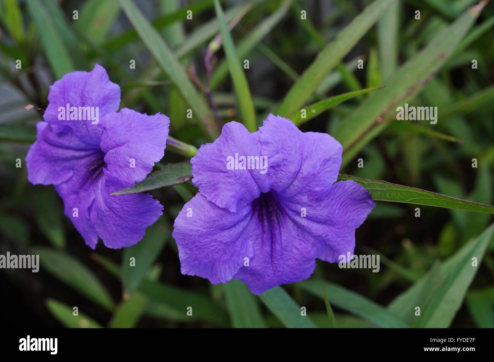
**how wide the flower center at (268, 210) is?**
0.3 inches

**Tell me how long the purple petal at (276, 247) is, end to end.**
1.0 inches

**Camera distance of the purple petal at (276, 247)?**
6.4 inches

